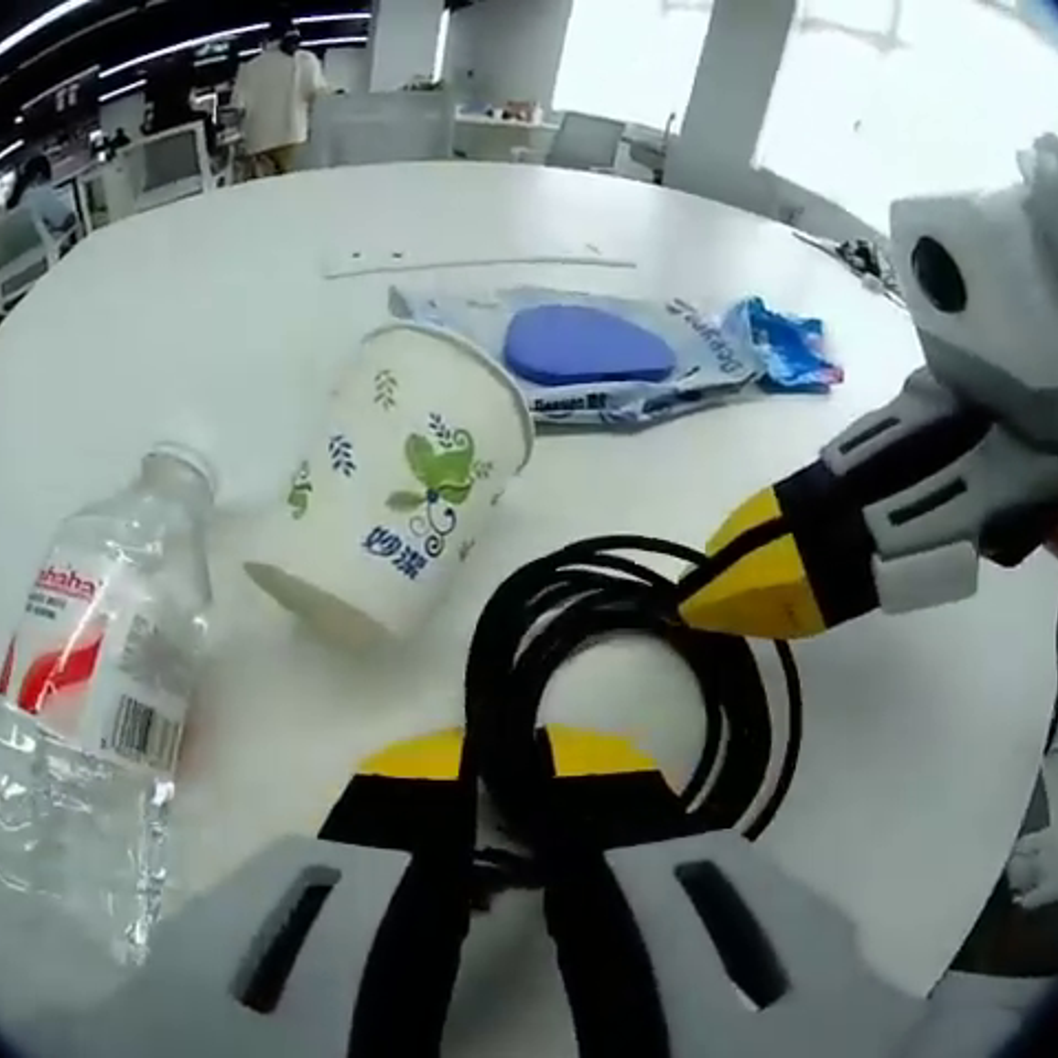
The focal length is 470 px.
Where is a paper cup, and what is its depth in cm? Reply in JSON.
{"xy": [406, 472], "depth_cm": 11.2}
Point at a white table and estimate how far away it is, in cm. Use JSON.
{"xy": [164, 331], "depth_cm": 24.0}
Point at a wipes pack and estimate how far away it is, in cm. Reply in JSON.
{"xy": [583, 351], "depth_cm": 24.0}
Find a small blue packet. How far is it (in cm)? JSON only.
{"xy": [785, 342], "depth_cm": 31.6}
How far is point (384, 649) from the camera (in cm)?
14.1
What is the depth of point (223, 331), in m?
0.24
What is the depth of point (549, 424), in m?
0.22
